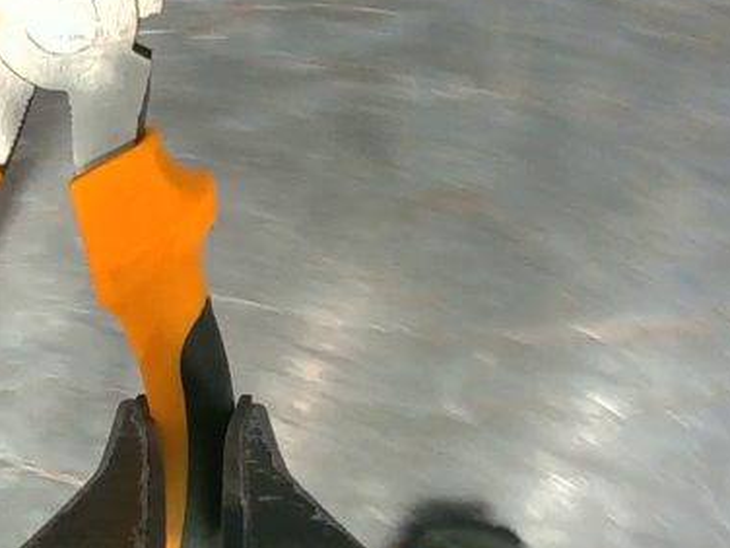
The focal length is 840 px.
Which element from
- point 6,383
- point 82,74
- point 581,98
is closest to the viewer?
point 82,74

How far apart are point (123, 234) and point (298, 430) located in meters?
0.11

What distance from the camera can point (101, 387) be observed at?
0.20 m

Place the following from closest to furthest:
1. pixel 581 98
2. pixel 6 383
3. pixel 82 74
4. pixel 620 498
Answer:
pixel 82 74 < pixel 6 383 < pixel 581 98 < pixel 620 498

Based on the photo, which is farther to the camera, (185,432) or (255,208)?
(255,208)

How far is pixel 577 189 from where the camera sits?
220 millimetres

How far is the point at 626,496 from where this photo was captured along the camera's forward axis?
24.8 centimetres

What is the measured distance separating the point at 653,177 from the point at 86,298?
5.61 inches

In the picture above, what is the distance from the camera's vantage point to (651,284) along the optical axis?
0.763ft

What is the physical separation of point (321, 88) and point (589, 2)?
6.5cm

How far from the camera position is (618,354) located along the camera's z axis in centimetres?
23.5

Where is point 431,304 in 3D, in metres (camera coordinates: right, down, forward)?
(0.016, 0.008, 0.218)

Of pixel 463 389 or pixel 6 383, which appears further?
pixel 463 389

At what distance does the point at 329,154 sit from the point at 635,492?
0.430 ft

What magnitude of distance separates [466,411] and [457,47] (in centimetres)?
9.2

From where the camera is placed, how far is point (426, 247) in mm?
213

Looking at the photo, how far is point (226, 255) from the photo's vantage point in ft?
0.66

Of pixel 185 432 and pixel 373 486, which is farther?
pixel 373 486

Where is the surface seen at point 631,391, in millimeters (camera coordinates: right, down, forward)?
(70, 32, 240)

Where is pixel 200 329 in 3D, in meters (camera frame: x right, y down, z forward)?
(-0.025, 0.008, 0.126)

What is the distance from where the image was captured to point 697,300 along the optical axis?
0.779ft

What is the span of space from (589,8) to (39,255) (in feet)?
0.46

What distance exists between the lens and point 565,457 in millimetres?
240
